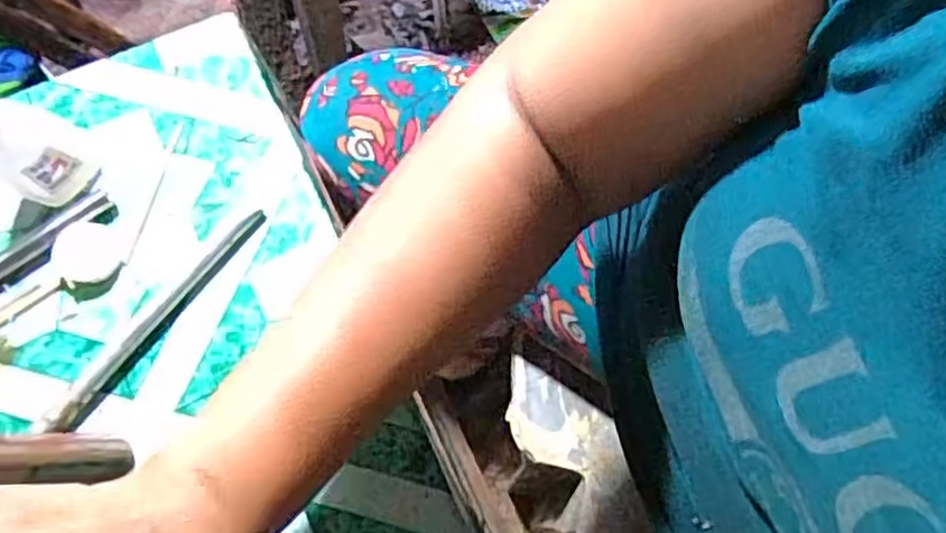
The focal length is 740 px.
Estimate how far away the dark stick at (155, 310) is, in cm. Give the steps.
Edges: (253, 211), (47, 433)
Physical span ≈ 16.3 cm
Span in the image = √((253 - 47)² + (433 - 211)²) = 303 px
Distance from the camera = focal length · physical span / span in the image = 740 · 16.3 / 303 = 39.8 cm
